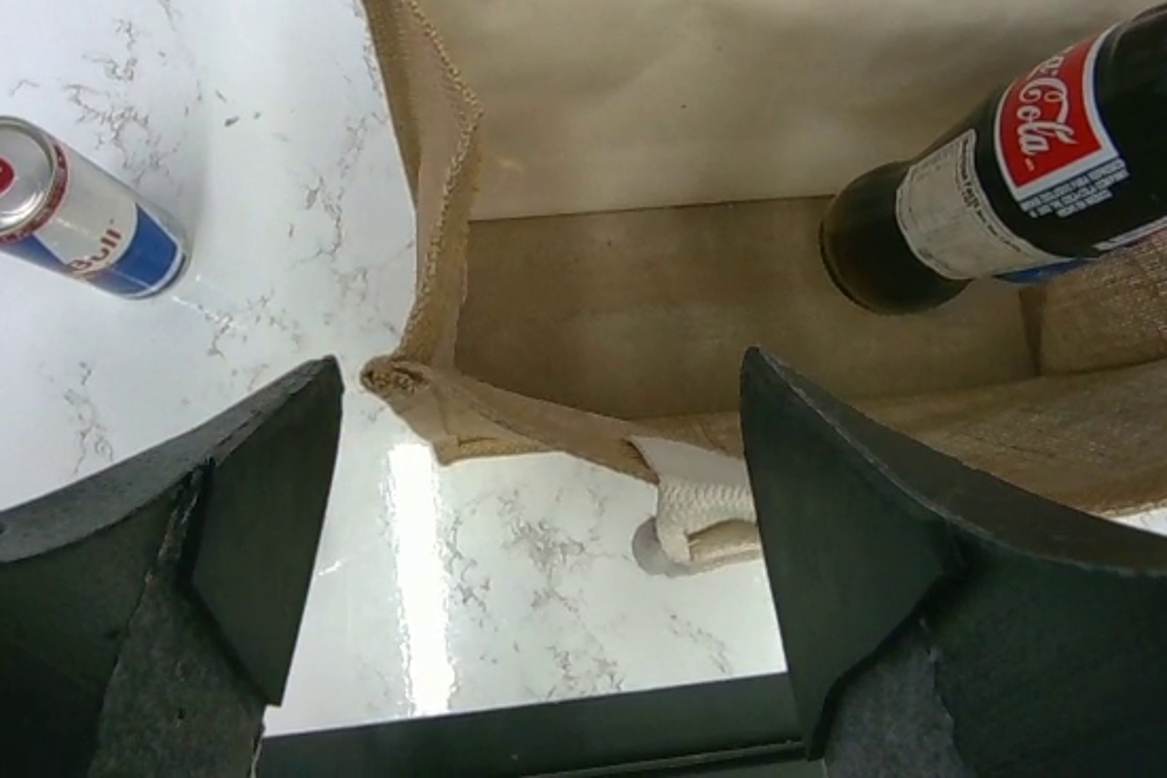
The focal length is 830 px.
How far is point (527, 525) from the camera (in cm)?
42.9
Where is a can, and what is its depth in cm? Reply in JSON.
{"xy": [56, 208], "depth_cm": 33.2}
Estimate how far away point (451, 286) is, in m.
0.21
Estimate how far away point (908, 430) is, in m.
0.39
